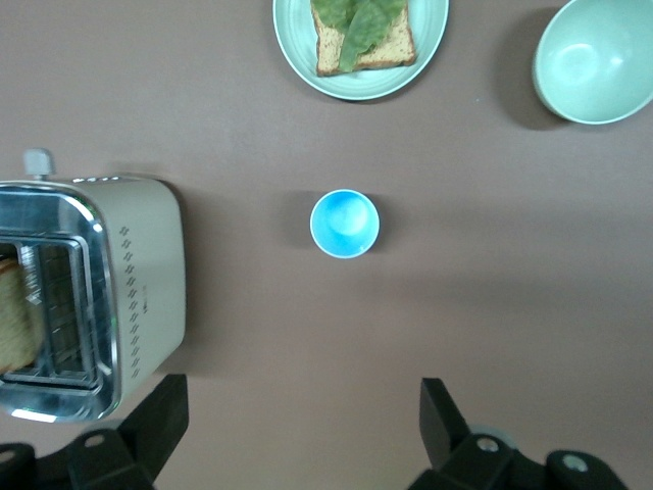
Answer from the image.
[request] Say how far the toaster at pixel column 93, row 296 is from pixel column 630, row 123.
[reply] About 62.7cm apart.
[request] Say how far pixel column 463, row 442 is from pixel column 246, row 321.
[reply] About 48.5cm apart.
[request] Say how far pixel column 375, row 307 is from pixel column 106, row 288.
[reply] About 32.7cm apart.
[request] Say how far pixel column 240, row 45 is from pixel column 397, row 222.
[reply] About 29.6cm apart.
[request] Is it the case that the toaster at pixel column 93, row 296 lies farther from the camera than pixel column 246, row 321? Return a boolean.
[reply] False
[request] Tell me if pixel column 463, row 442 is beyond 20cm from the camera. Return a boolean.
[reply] False
